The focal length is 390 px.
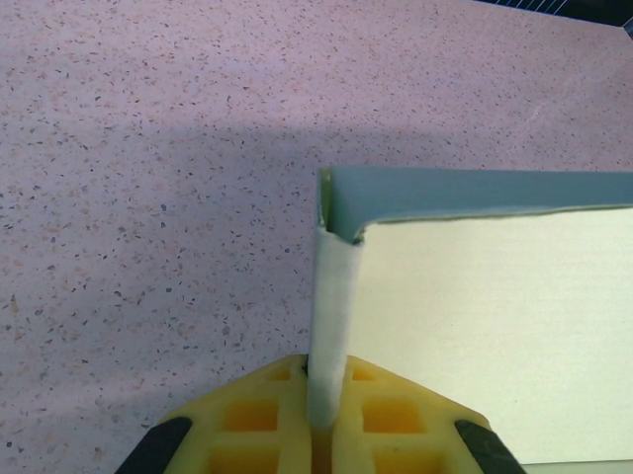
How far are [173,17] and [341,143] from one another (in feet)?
0.553

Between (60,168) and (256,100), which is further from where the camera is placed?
(256,100)

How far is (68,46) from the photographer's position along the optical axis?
262 mm

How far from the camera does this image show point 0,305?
186 mm

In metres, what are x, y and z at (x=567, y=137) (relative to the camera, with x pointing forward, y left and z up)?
(0.403, -0.265, 0.104)

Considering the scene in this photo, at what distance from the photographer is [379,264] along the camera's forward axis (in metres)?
0.092

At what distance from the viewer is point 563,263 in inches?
3.70

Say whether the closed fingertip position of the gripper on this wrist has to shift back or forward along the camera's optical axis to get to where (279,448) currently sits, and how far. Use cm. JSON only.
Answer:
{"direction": "back", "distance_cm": 3.7}

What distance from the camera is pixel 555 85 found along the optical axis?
17.40 inches

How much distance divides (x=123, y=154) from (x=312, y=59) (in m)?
0.181

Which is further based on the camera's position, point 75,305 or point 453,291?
point 75,305

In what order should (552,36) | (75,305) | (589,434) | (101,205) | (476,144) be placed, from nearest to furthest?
(589,434)
(75,305)
(101,205)
(476,144)
(552,36)

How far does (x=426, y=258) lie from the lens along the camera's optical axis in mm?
92

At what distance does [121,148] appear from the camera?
0.241 meters

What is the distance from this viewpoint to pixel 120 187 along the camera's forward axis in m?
0.230

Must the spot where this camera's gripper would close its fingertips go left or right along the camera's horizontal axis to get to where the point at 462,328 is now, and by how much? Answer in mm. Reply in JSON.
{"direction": "right", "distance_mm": 38}

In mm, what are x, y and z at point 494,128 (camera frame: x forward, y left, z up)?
(369, -171, 104)

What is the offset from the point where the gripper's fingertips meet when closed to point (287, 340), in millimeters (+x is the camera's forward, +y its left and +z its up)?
(129, 18, -26)

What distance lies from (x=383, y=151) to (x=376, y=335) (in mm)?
232

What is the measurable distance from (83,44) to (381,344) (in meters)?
0.292

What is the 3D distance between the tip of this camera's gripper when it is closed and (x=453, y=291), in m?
0.039

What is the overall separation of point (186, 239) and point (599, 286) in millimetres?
200

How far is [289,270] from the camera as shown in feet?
0.791

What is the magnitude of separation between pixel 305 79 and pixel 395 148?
0.310 feet

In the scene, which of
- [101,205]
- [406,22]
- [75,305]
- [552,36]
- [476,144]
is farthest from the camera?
[552,36]

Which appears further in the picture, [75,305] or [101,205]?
[101,205]

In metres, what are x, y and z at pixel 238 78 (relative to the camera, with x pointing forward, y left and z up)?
(0.297, 0.060, 0.122)
